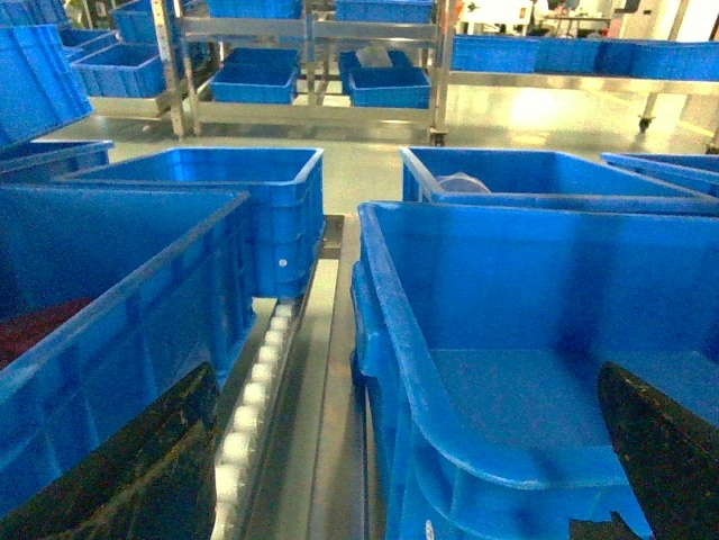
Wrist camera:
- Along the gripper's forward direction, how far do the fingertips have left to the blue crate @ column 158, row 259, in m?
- 0.207 m or so.
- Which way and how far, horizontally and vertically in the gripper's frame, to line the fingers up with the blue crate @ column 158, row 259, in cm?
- Go 15.6 cm to the left and 8.0 cm down.
